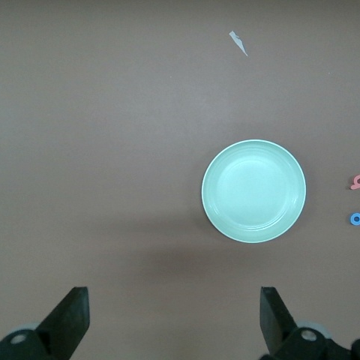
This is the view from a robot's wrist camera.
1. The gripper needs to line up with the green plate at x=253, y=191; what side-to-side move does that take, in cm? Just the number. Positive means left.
-12.7
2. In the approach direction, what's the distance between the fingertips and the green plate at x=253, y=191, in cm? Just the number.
40.8
